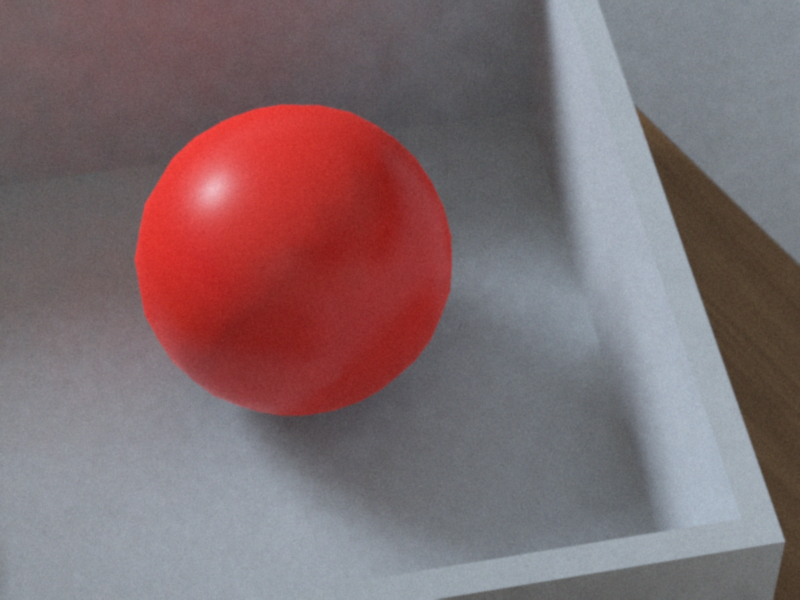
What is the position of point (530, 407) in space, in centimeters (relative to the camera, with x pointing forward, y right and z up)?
(60.9, 3.2, -2.7)

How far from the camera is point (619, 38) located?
1.796 metres

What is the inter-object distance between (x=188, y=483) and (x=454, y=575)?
0.120 m

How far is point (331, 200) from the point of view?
55.6cm

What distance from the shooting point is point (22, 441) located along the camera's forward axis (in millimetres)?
603

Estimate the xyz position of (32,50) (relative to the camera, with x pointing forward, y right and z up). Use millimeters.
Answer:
(620, -92, 63)

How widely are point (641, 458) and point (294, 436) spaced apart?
0.085m

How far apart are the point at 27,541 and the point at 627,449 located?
14.6cm

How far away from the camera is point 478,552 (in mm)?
582

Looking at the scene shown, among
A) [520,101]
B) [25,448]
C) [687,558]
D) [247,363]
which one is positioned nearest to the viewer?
[687,558]

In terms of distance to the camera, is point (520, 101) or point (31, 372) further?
point (520, 101)

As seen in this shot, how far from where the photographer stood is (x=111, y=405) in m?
0.610

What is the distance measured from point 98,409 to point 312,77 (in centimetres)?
10.7

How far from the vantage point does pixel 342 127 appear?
572 millimetres

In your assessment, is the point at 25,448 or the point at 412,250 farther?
the point at 25,448

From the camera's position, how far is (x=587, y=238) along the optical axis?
0.616 metres

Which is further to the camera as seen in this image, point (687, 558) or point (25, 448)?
point (25, 448)

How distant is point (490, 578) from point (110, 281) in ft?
0.592

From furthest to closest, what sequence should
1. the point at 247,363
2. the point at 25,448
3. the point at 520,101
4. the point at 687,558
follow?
the point at 520,101
the point at 25,448
the point at 247,363
the point at 687,558

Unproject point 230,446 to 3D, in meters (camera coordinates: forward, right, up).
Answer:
(0.602, -0.041, -0.036)

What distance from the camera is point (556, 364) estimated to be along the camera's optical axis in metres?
0.617

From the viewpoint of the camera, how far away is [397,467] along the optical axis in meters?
0.598
